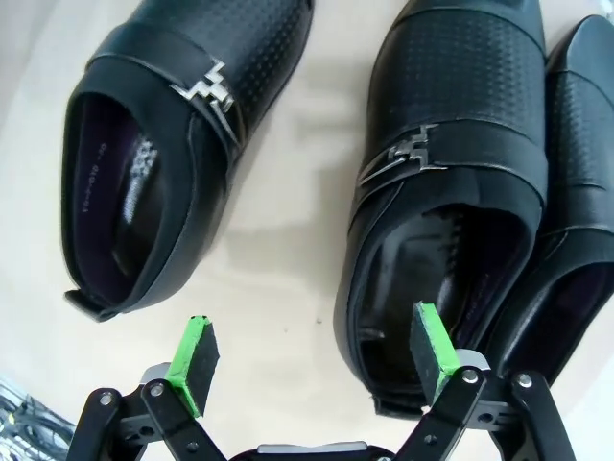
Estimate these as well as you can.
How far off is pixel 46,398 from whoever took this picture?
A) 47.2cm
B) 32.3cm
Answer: B
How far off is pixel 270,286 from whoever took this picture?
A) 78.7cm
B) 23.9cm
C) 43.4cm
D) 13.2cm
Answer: B
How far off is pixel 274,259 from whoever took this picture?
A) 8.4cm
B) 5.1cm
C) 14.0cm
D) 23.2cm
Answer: D
